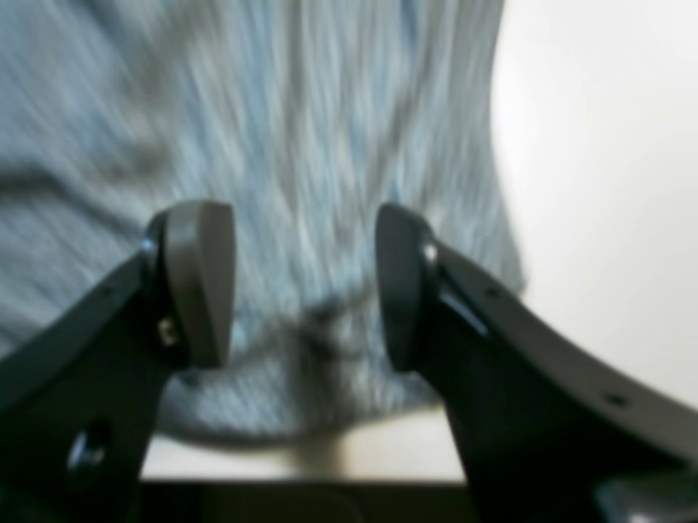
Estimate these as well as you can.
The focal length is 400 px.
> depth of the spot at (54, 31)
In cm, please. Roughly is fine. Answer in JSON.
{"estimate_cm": 14}
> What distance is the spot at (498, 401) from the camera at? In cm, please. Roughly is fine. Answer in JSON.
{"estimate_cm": 7}
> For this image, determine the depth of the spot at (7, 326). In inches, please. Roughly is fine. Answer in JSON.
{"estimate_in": 5}
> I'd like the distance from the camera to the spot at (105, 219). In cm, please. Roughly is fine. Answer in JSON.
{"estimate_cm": 14}
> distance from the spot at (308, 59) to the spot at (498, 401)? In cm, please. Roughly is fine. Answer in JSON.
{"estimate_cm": 15}
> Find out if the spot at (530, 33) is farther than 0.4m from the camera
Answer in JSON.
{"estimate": false}
